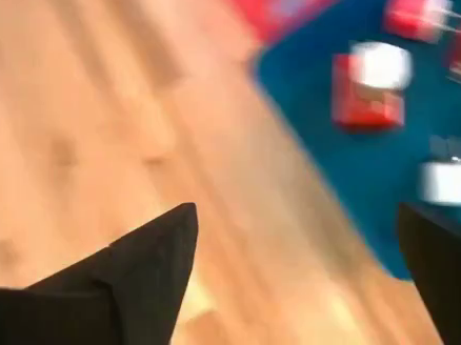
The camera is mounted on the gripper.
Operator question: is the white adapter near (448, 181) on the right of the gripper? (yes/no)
yes
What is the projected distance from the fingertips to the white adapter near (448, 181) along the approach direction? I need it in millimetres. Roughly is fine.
134
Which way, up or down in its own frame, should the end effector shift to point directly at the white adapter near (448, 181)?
down
